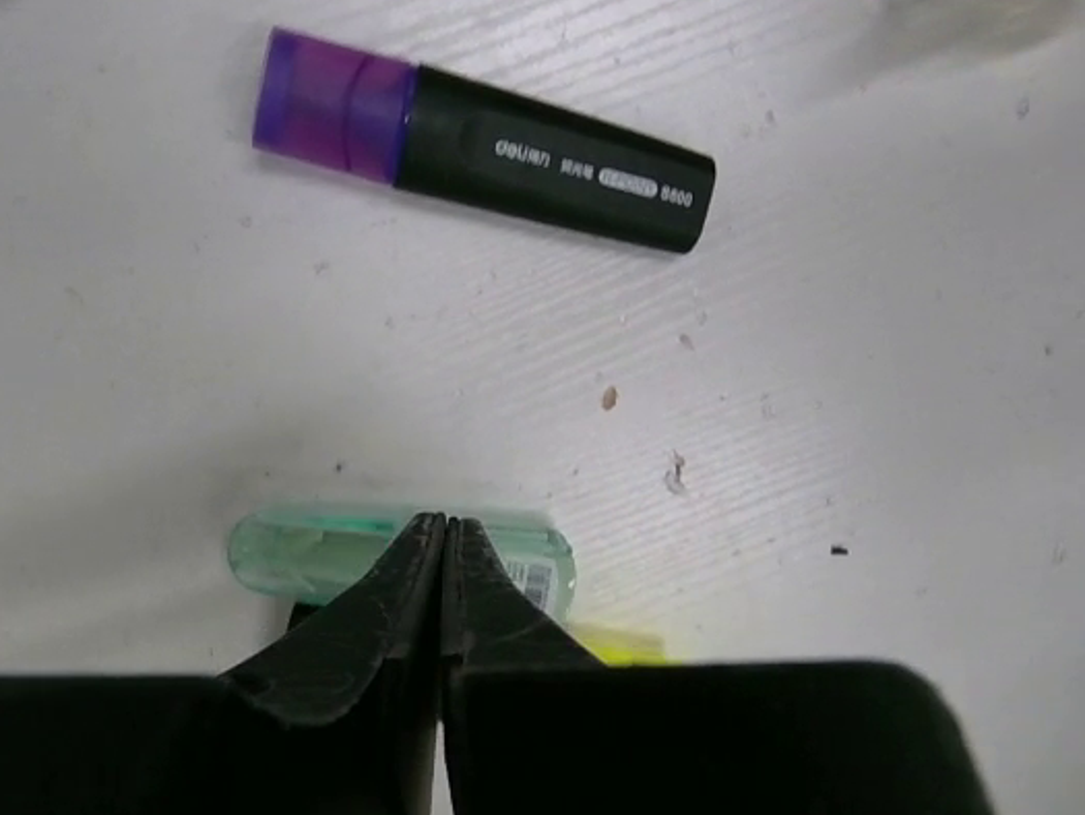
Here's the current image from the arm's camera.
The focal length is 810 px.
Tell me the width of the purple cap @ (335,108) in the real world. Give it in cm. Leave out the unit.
3

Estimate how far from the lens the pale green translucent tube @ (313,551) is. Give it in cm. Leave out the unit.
20

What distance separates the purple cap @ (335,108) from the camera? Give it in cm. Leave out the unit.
17

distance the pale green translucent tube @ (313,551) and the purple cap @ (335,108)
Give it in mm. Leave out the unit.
102

